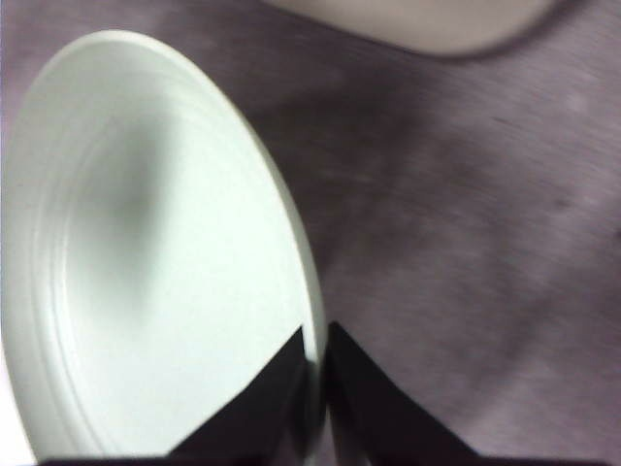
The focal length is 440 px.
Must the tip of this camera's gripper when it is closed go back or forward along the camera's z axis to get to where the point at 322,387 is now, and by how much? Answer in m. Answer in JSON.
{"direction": "back", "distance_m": 0.022}

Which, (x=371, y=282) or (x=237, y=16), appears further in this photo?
(x=237, y=16)

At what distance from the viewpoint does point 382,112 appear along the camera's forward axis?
21.6 centimetres

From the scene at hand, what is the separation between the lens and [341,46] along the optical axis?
0.23 m

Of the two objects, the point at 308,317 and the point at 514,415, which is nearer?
the point at 308,317

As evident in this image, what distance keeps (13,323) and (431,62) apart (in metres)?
0.23

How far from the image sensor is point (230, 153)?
15.6cm

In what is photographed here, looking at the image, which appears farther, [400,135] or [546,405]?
[400,135]

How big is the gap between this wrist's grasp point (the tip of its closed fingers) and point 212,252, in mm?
64

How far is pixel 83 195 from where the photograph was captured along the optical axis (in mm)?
195

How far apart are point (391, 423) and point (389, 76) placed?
0.599ft

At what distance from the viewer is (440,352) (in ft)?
0.63

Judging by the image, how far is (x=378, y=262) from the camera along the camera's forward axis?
20.6cm

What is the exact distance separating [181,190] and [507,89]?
0.15 m

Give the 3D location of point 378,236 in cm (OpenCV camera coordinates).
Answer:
(2.9, 0.2, 20.8)

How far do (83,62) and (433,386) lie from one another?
0.19 m

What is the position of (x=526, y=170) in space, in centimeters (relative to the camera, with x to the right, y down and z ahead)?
(8.9, -2.6, 18.8)

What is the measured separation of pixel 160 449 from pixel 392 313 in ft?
0.37

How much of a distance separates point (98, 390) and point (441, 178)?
0.600ft

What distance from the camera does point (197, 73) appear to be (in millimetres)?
134

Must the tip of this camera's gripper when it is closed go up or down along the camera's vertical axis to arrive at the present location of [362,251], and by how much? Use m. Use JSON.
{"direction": "up", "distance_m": 0.020}

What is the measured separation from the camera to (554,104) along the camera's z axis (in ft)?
0.62

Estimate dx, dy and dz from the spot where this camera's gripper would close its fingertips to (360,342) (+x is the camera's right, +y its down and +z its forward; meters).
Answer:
(0.019, 0.022, 0.081)

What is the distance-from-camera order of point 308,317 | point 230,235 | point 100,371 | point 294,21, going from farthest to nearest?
point 294,21 > point 100,371 > point 230,235 > point 308,317

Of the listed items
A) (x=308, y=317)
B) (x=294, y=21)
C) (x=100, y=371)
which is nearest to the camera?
(x=308, y=317)

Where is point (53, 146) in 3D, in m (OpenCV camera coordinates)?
(-0.110, -0.036, 0.183)

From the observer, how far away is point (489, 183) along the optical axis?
0.19m
